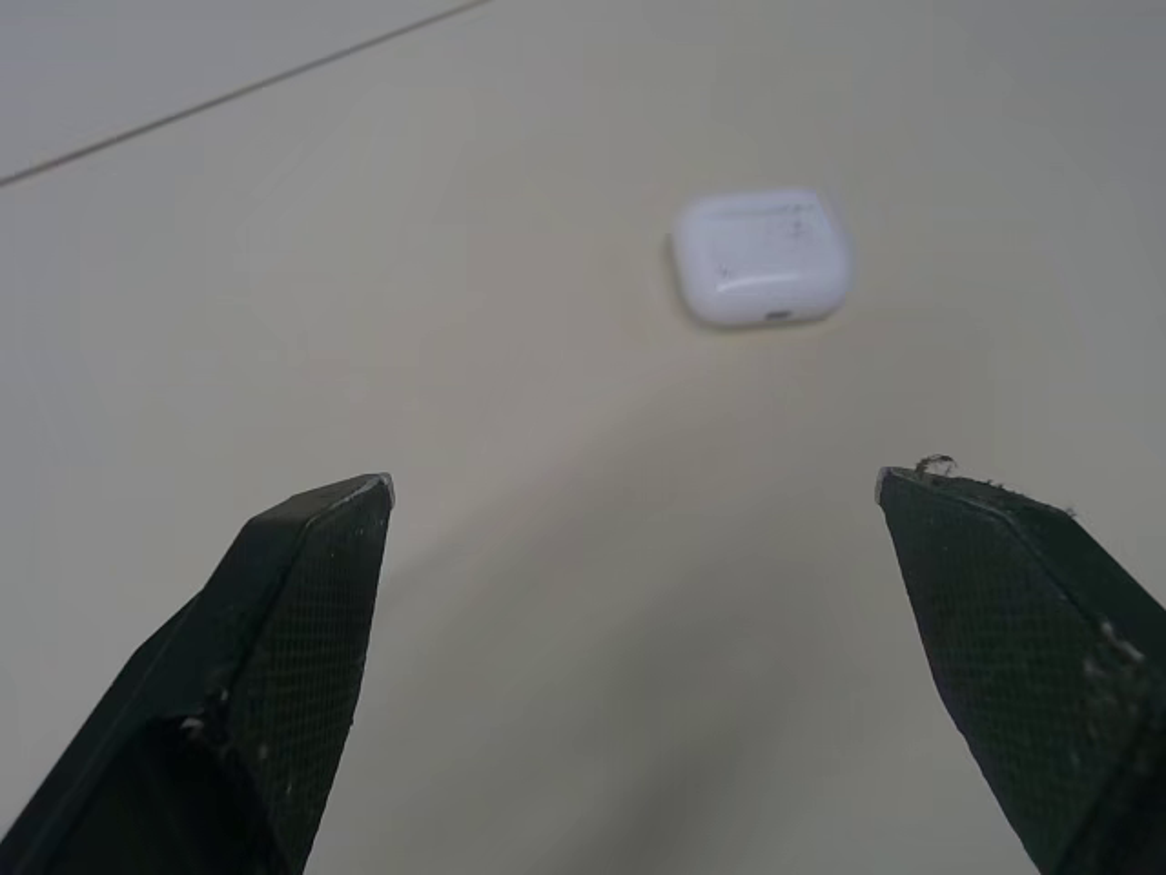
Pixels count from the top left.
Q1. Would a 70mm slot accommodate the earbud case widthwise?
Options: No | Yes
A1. Yes

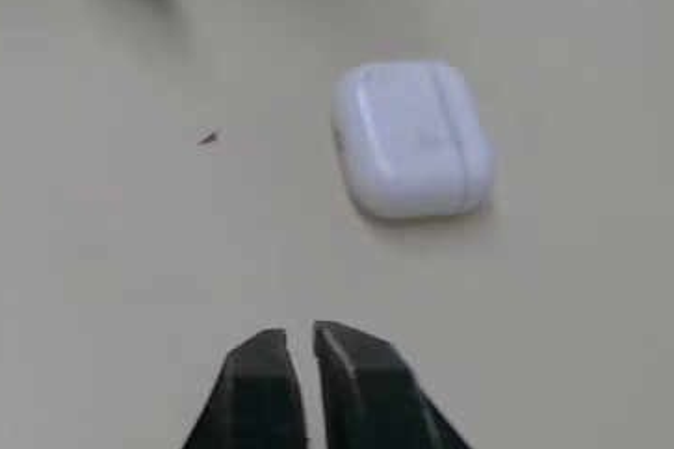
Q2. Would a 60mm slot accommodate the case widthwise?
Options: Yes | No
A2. Yes

